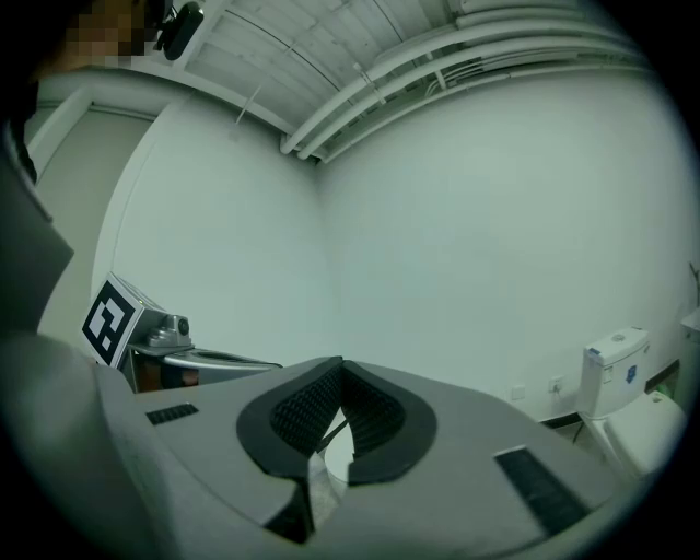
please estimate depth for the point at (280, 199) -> ~1.08 metres
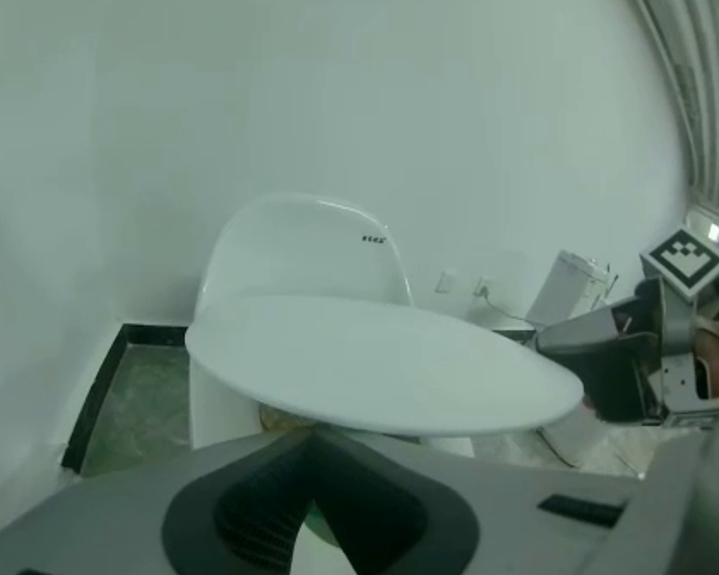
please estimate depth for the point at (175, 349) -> ~0.70 metres
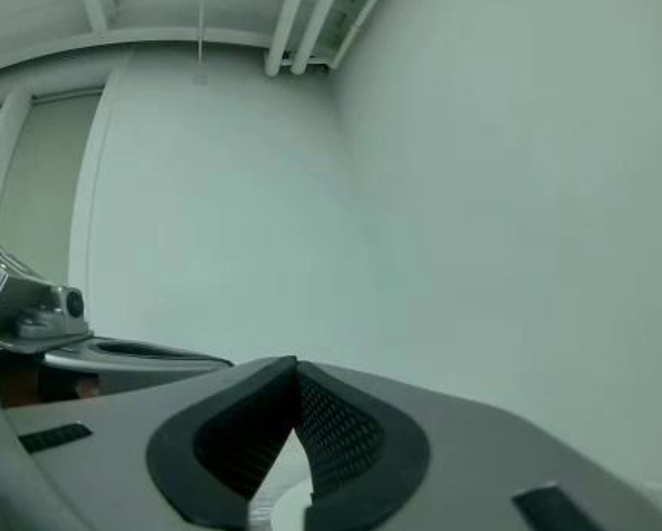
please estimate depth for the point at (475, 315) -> ~0.72 metres
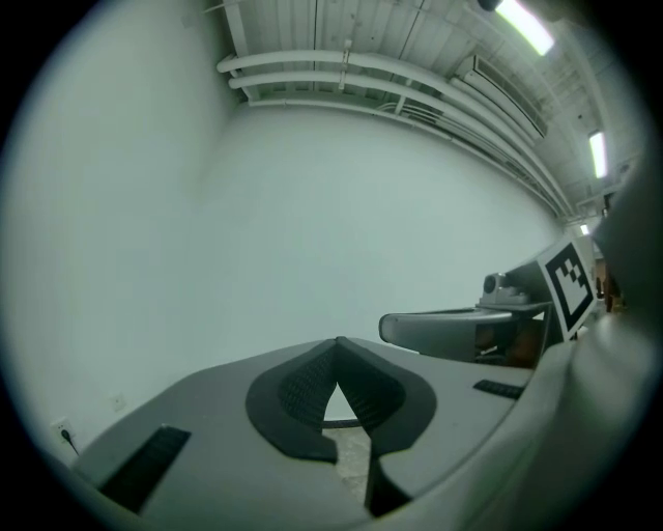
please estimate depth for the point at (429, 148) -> ~0.96 metres
